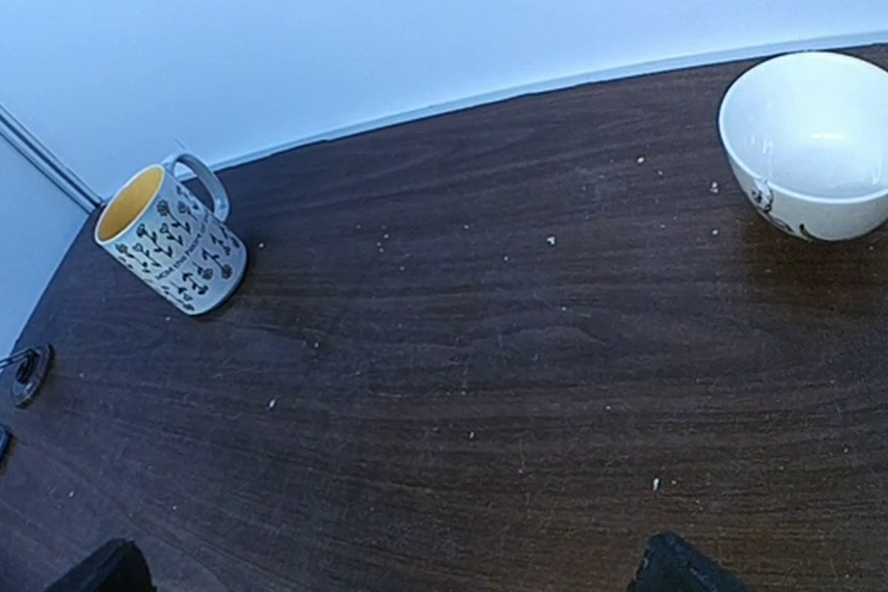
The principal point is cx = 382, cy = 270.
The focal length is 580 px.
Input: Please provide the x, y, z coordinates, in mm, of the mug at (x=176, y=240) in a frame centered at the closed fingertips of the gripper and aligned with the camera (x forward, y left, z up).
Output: (364, 172, 80)
